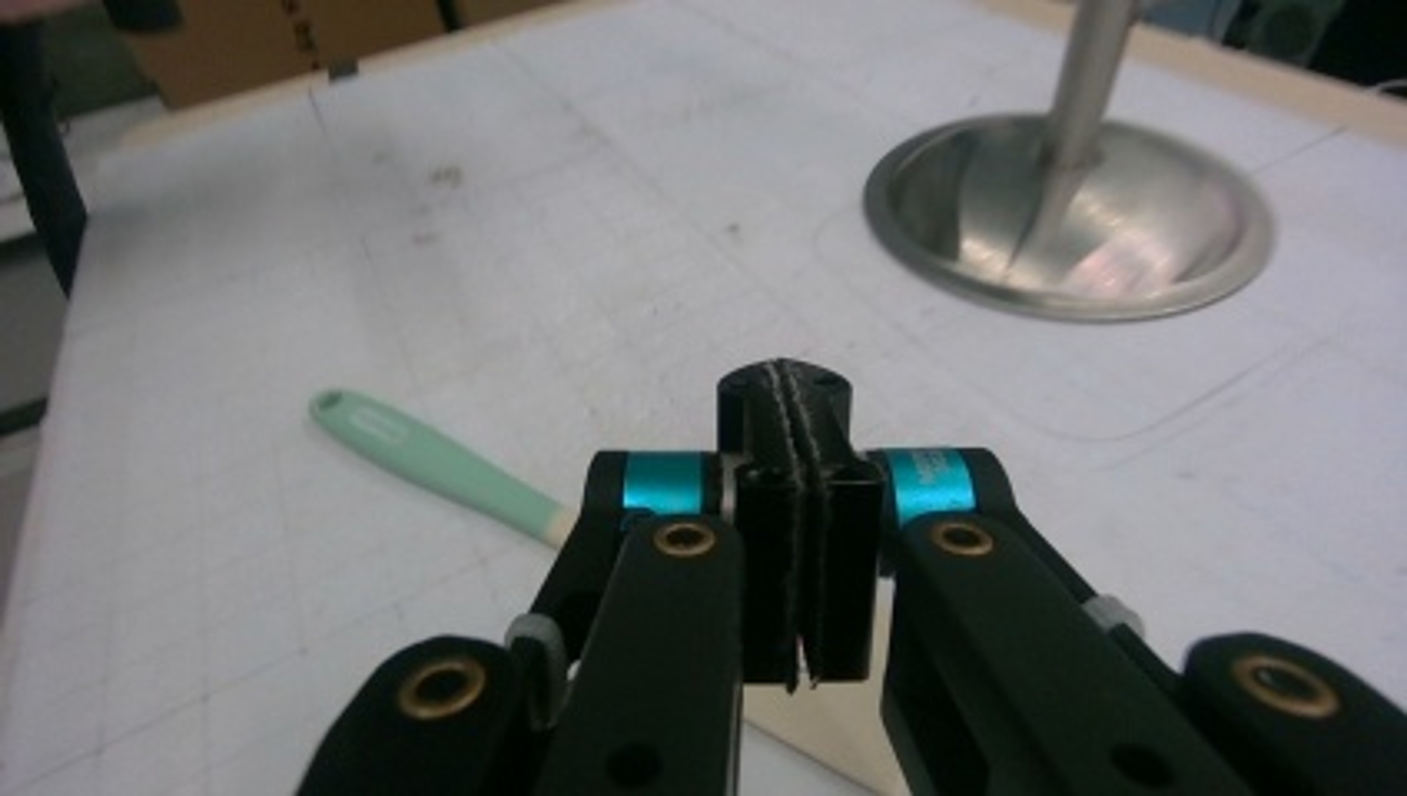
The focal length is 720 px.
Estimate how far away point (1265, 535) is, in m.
0.174
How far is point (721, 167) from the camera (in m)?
0.333
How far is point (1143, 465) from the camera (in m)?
0.193
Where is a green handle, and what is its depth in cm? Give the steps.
Location: (363, 422)
Edges: (424, 486), (450, 439)
Apparent size = sqrt((450 - 424)^2 + (486 - 439)^2) = 54 px
Actual size ≈ 1.6 cm
Depth = focal length * actual size / apparent size = 720 * 1.6 / 54 = 21.3 cm
